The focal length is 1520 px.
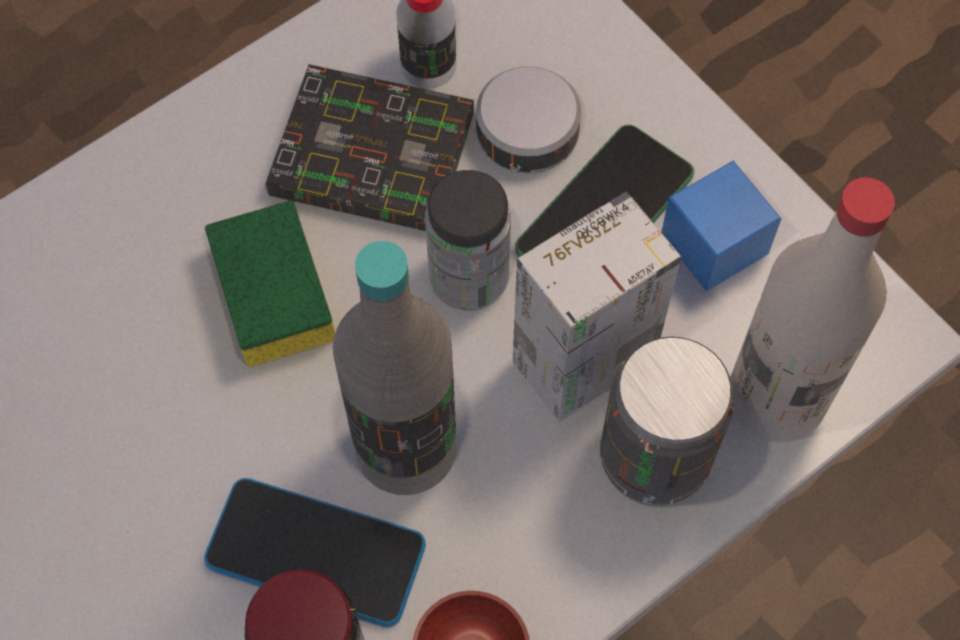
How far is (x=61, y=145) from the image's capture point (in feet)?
6.500

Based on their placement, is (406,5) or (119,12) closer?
(406,5)

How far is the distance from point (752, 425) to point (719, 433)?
0.114 m

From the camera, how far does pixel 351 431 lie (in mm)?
1061

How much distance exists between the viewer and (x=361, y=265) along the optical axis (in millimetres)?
864

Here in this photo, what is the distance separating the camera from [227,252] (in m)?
1.163

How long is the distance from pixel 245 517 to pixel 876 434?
0.953 m

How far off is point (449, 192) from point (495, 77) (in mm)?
180

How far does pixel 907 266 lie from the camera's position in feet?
6.246

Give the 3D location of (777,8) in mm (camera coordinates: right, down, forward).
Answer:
(405, -424, 2070)

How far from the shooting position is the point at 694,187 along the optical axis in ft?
3.807

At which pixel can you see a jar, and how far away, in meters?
[665, 420], 1.008 meters

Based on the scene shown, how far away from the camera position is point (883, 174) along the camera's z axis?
1.960 metres

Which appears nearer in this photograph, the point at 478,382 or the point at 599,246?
the point at 599,246

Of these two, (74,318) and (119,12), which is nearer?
(74,318)

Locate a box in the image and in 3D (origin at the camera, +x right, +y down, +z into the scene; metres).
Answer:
[590,302], at (0.072, -0.011, 0.996)

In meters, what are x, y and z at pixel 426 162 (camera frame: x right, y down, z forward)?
(-0.043, -0.126, 1.216)

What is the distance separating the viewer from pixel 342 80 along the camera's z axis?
124.9cm

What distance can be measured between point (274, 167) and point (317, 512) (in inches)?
11.28
